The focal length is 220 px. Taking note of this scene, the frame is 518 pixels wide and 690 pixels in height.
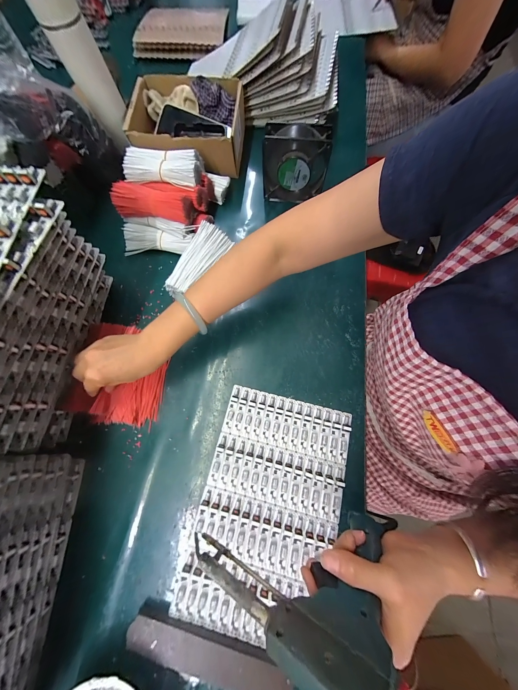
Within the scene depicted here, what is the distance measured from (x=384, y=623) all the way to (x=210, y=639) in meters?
0.223

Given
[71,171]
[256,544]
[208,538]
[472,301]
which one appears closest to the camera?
[472,301]

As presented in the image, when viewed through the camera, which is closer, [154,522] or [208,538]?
[208,538]

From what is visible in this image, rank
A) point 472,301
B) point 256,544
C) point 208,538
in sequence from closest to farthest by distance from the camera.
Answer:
point 472,301
point 208,538
point 256,544

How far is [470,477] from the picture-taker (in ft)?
0.643

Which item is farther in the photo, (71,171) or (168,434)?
(71,171)

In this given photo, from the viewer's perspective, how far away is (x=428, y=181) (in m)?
0.182

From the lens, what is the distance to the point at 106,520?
1.018 feet

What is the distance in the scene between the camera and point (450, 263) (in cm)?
18.2

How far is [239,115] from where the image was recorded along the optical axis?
446mm

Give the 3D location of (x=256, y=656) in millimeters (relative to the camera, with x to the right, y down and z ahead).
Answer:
(-3, 376, 262)

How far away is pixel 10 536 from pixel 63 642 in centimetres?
17.3

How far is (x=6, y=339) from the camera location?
0.231m

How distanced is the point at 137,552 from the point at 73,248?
42.3 centimetres

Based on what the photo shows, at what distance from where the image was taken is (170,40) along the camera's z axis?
0.577m

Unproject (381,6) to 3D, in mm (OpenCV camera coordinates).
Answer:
(392, -1086, 697)

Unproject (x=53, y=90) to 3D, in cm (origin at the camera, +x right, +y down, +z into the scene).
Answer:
(-30.7, -37.9, 32.5)

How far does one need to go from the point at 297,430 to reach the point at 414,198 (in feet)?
1.023

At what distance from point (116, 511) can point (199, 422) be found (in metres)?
0.163

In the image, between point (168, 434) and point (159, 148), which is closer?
point (168, 434)

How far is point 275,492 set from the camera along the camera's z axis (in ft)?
1.046

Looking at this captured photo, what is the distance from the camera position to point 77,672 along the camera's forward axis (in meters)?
0.263

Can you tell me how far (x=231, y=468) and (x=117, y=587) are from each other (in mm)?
202
